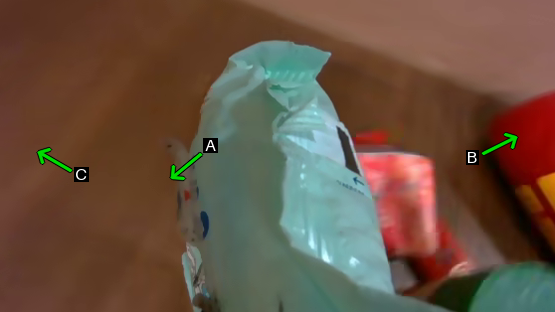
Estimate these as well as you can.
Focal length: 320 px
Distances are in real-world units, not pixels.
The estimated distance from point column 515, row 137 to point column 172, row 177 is 22 cm.
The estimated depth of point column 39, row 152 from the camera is 18 cm.
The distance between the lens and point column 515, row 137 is 21 cm.
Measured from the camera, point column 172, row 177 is 19 cm away.
